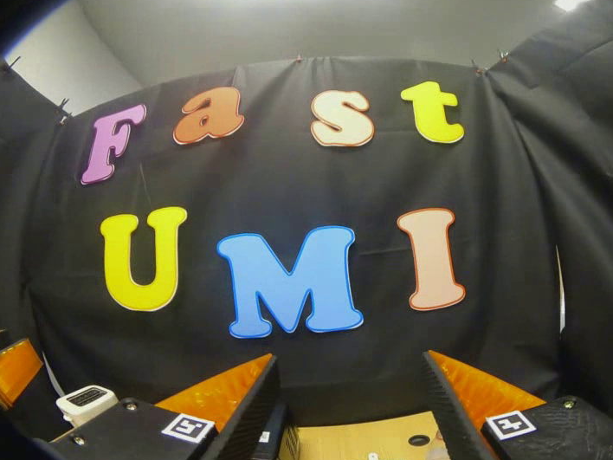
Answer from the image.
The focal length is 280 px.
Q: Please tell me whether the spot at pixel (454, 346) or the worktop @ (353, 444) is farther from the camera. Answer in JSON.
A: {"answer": "spot at pixel (454, 346)"}
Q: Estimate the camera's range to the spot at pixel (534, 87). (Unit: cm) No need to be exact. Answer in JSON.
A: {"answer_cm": 51}
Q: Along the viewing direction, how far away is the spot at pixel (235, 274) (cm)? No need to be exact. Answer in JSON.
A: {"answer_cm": 65}
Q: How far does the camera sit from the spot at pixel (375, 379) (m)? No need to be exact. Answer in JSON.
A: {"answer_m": 0.59}
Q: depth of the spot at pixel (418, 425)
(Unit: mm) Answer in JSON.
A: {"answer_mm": 500}
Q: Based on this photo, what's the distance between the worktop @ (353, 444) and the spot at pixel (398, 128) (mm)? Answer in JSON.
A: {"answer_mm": 960}
